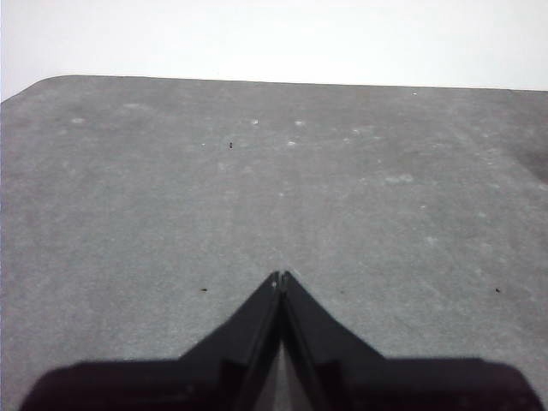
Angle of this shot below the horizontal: 34°
